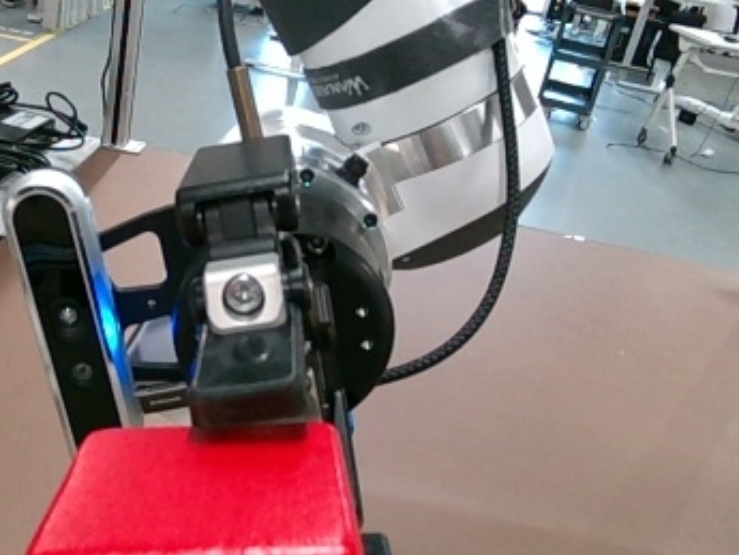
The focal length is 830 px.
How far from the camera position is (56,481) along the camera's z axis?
66.8 centimetres

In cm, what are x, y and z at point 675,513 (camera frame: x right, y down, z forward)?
(29.2, 22.7, 84.5)

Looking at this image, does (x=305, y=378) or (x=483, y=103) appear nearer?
(x=305, y=378)

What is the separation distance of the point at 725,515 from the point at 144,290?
74.3 cm

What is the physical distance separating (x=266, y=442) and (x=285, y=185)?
87 millimetres

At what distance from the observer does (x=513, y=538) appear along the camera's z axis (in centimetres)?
75.3

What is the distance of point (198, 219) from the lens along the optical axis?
0.722 feet

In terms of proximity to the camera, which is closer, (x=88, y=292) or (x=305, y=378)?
(x=305, y=378)

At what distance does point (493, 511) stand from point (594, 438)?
20.2 cm

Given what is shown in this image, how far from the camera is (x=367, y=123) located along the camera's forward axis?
35.7 cm

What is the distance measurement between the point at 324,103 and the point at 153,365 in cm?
14.2

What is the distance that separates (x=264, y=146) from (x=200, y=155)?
0.065ft

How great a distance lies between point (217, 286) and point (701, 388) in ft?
3.341

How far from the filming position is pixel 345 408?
289 millimetres

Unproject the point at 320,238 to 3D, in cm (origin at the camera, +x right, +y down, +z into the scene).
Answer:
(-1.6, -1.2, 26.3)

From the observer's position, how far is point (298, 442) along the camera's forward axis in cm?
16.0

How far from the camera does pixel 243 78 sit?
0.293 metres

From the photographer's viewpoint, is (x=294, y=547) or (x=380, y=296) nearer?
(x=294, y=547)

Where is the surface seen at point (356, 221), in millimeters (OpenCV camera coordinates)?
(-5, -19, 290)

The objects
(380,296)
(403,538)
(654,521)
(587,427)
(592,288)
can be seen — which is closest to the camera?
(380,296)

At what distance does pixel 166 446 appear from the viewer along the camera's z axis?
158mm

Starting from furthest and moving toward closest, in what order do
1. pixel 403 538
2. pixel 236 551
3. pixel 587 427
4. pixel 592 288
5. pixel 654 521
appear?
pixel 592 288 → pixel 587 427 → pixel 654 521 → pixel 403 538 → pixel 236 551

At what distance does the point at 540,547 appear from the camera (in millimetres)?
751
